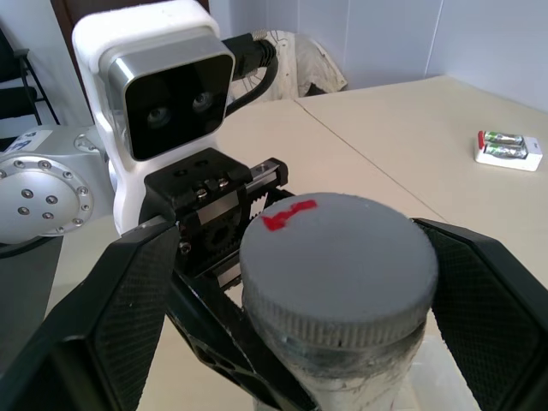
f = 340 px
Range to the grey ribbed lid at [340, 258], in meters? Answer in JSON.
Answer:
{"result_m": 0.078}
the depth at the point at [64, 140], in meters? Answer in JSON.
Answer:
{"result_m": 0.185}
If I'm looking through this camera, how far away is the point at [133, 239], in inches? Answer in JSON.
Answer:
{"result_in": 3.1}
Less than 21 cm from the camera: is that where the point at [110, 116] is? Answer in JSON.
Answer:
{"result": true}
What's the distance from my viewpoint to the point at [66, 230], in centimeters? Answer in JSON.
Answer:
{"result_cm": 20.1}
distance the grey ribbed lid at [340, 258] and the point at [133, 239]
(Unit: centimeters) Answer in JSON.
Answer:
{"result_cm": 4.8}
